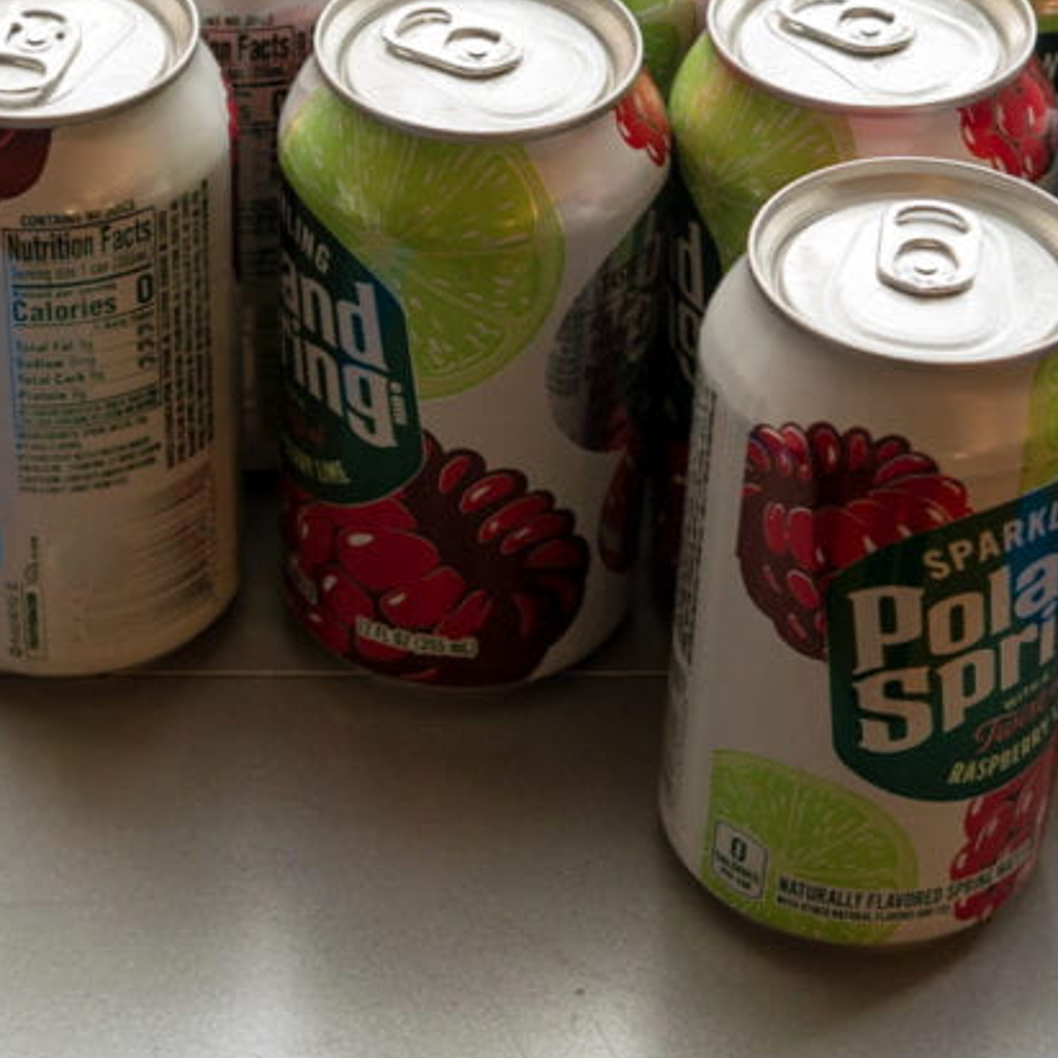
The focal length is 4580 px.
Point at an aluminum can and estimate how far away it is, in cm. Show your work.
Position in the image: (887, 548)
Opposite edges: (830, 943), (946, 163)
Size in pixels = sqrt((946 - 830)^2 + (943 - 163)^2) = 789 px
Real size ≈ 12.2 cm
Depth = focal length * real size / size in pixels = 4580 * 12.2 / 789 = 70.8 cm
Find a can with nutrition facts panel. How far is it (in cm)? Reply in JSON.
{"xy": [52, 309], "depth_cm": 74.6}
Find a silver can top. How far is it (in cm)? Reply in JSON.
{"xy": [928, 260], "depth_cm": 70.7}
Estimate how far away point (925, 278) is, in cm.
70.3
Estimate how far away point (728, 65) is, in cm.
74.6
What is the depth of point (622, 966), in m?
0.76
